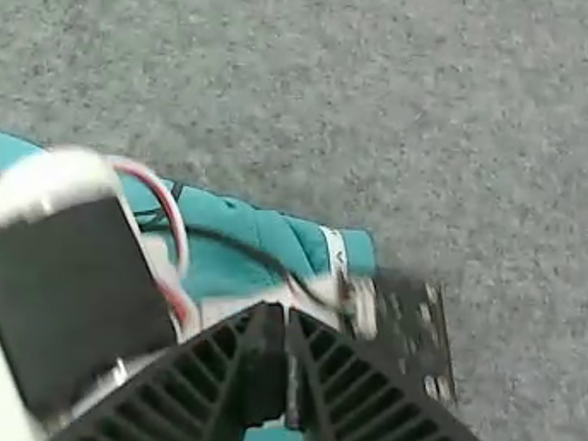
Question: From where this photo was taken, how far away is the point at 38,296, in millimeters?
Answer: The point at 38,296 has a depth from the camera of 142 mm.

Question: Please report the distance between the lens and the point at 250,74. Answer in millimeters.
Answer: The distance from the camera to the point at 250,74 is 407 mm.

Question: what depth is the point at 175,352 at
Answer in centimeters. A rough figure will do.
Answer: The camera sees the point at 175,352 at a depth of 12 cm.

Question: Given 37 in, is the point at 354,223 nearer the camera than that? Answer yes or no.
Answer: yes

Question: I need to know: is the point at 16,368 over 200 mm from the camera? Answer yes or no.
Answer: no

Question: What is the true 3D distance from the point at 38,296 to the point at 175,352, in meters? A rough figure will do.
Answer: A straight line from the point at 38,296 to the point at 175,352 would be 0.04 m long.

